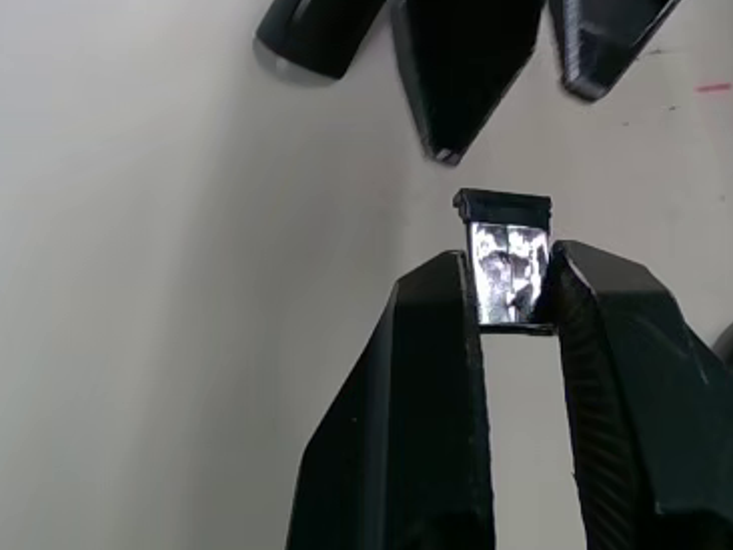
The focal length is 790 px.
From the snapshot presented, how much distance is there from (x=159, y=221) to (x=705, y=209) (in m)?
0.20

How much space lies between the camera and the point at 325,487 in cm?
6.7

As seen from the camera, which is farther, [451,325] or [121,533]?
[121,533]

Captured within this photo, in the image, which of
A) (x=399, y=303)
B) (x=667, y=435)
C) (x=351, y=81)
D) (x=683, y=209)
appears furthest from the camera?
(x=351, y=81)

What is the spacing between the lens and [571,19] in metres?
0.09

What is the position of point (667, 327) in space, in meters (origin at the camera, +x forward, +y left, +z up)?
(0.073, -0.028, -0.005)

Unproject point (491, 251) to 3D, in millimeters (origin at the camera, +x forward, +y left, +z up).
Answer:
(98, -16, 3)

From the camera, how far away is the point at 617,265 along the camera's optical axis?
87 millimetres

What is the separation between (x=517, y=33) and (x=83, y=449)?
0.19m

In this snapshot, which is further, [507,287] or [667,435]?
[507,287]

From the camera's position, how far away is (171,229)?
0.988 ft

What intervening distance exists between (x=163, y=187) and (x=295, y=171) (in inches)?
2.17

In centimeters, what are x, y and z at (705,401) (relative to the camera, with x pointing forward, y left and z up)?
(6.6, -2.9, -1.1)

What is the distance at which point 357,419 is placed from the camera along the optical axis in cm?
7.3

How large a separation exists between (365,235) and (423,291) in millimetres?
185

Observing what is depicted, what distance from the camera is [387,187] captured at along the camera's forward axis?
27.9 cm

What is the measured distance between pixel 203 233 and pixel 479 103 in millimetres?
175

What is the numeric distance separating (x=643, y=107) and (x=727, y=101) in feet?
0.09

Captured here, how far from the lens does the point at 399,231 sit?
0.27 metres

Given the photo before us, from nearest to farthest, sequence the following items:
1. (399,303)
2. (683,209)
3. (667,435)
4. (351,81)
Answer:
(667,435), (399,303), (683,209), (351,81)

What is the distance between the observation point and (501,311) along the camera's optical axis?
95 mm

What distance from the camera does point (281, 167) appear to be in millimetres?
300
